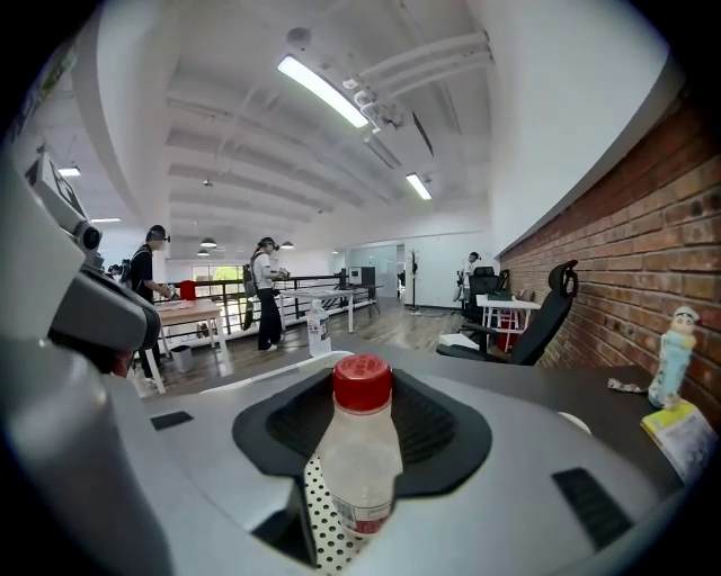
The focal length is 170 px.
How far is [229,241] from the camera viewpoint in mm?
5160

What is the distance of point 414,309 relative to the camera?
472.3 cm

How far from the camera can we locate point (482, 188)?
10.766 feet

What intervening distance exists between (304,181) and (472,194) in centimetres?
441.4

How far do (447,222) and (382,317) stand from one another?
3.182 metres

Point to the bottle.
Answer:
(361, 449)

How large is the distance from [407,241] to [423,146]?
324.7 centimetres

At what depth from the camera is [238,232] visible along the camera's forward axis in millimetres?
5378

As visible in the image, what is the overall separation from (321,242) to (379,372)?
682.8 centimetres

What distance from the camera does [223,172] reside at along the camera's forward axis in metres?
3.049

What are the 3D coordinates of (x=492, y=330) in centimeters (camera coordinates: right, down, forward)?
(97.0, 32.8, 106.5)

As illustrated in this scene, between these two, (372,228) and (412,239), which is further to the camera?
(372,228)

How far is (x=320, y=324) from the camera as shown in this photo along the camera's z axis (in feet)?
1.788

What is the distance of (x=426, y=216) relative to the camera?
460.9cm

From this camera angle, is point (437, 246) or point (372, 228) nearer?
point (437, 246)

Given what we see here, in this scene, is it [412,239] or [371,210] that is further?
[371,210]

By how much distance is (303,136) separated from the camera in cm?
230.6

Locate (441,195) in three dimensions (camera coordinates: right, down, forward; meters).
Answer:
(2.153, -2.517, 4.102)
